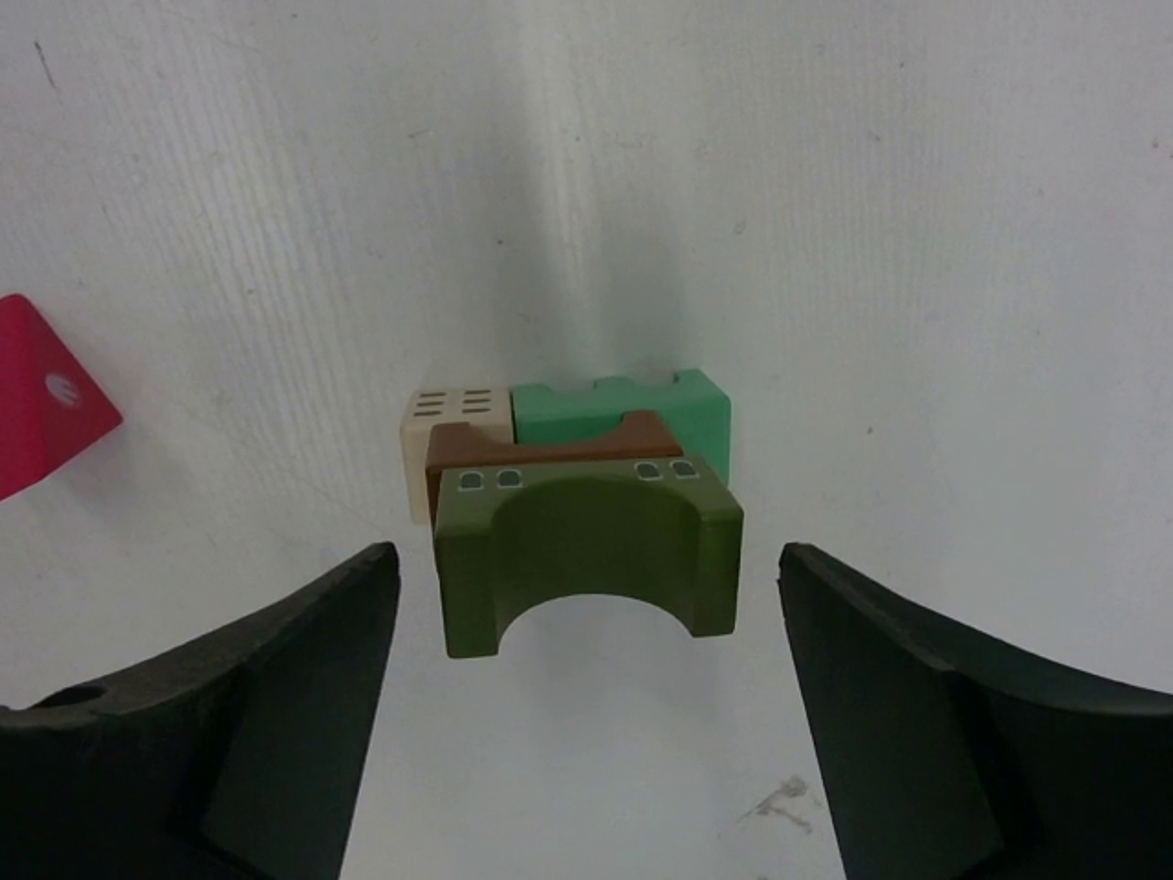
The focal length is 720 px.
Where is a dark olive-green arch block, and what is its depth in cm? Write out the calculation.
Location: (526, 536)
Opposite edges: (437, 564), (739, 547)
Size in the image = √((739 − 437)² + (564 − 547)²) = 302 px
Physical size ≈ 5.9 cm
Depth = focal length × physical size ÷ size in the image = 720 × 5.9 ÷ 302 = 14.1 cm
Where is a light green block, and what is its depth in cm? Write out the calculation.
Location: (693, 407)
Opposite edges: (515, 388), (731, 430)
Size in the image = √((731 − 515)² + (430 − 388)²) = 220 px
Physical size ≈ 6.4 cm
Depth = focal length × physical size ÷ size in the image = 720 × 6.4 ÷ 220 = 20.9 cm
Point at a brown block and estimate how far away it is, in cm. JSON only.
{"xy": [642, 435], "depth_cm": 17.4}
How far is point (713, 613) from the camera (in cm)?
14.8
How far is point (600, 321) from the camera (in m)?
0.212
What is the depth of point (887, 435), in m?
0.239
